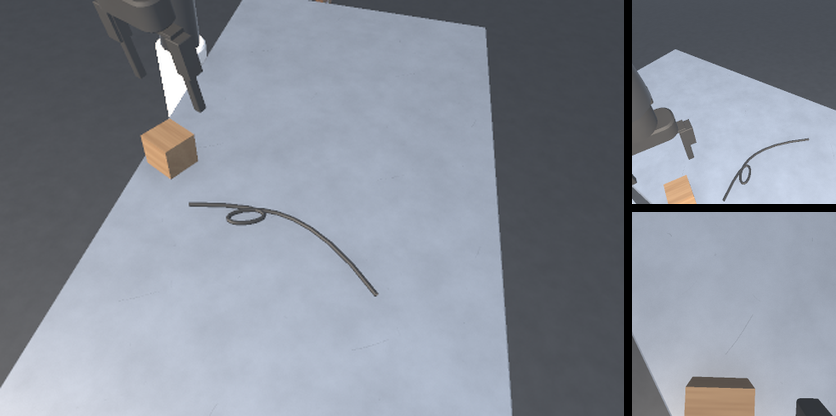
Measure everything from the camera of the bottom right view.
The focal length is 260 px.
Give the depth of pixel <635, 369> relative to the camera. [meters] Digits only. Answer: 1.00
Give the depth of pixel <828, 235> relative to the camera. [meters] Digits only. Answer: 0.26
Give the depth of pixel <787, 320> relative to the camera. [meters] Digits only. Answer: 0.25
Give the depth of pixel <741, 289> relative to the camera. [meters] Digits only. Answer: 0.25
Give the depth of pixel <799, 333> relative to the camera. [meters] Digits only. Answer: 0.25
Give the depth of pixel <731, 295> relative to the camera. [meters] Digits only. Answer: 0.25
